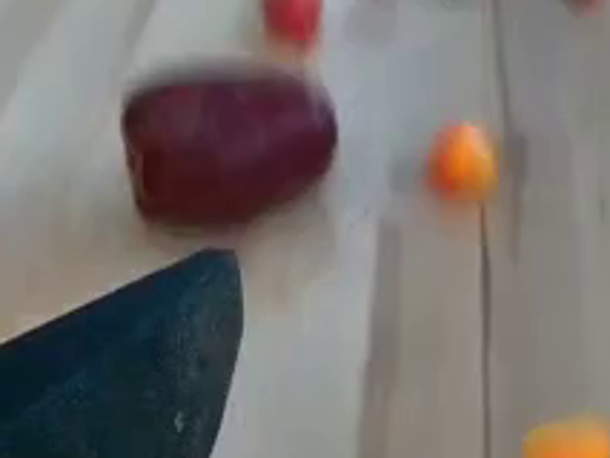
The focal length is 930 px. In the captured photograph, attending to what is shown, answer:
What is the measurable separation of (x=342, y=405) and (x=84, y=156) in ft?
0.57

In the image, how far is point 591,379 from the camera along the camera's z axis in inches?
13.48

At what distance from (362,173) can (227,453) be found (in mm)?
143

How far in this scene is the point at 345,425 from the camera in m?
0.34

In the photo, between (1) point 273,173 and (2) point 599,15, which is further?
(2) point 599,15

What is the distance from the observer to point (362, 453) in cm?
33.0

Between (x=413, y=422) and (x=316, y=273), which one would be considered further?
(x=316, y=273)

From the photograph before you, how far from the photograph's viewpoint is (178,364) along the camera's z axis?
96 millimetres

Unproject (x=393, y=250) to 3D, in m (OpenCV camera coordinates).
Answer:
(0.038, 0.009, 0.392)

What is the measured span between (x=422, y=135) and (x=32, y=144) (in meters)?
0.17

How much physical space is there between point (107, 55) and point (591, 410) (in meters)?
0.30

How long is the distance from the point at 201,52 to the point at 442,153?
0.15 meters

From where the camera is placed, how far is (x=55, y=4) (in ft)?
1.72

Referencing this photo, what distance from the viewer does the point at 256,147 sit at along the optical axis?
372 mm

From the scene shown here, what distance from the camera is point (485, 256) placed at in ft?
1.27

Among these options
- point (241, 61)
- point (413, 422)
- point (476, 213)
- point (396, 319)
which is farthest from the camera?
point (241, 61)

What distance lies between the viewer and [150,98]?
37.2 cm

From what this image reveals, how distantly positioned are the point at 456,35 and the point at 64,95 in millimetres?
197

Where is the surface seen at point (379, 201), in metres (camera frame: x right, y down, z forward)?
(0.033, -0.012, 0.413)

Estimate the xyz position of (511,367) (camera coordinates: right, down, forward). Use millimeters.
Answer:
(77, 52, 349)

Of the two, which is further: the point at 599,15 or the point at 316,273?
the point at 599,15

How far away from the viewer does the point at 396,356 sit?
35.6 centimetres

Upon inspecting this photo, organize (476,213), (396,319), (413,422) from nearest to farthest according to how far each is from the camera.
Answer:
(413,422), (396,319), (476,213)
